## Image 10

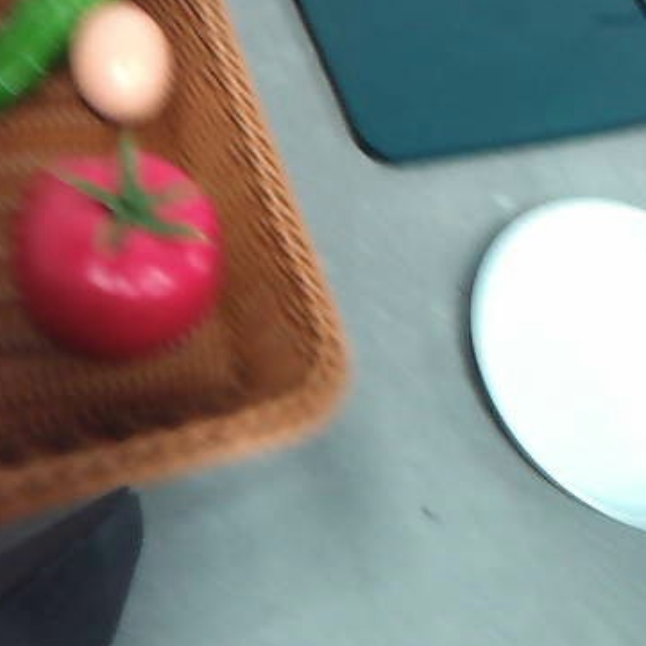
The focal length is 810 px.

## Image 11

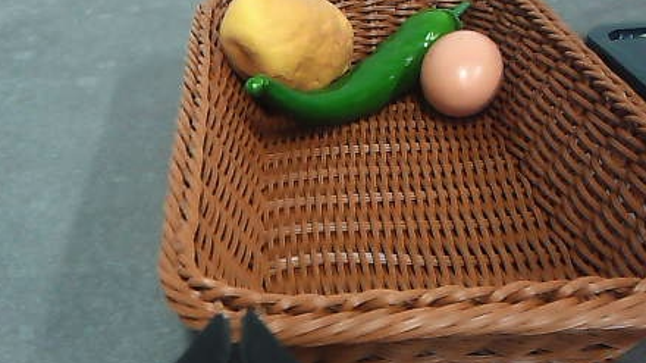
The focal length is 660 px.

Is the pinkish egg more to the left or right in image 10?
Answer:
left
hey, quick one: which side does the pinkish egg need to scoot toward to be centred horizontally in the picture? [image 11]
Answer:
left
